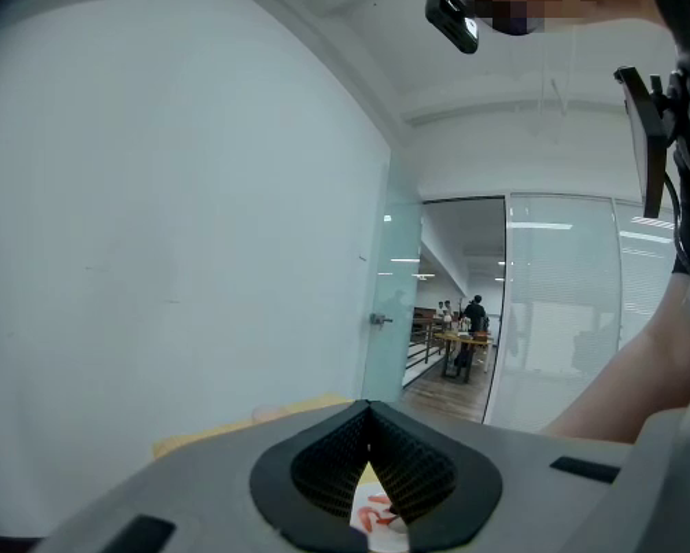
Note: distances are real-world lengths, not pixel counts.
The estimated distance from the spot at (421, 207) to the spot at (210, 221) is 7 feet.
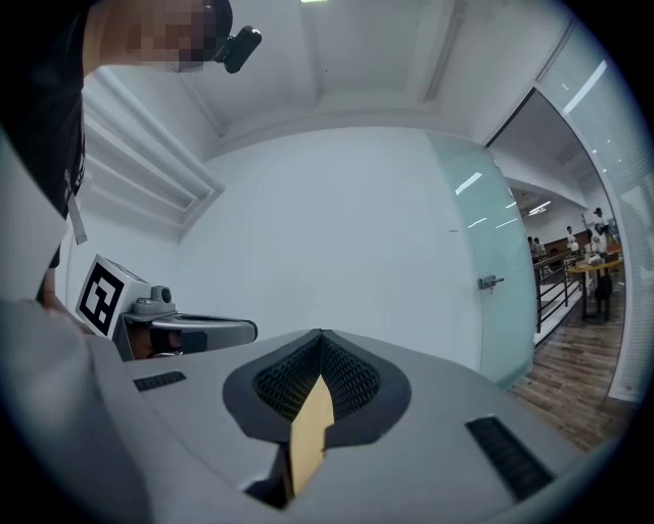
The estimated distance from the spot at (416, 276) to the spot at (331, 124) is 6 feet.
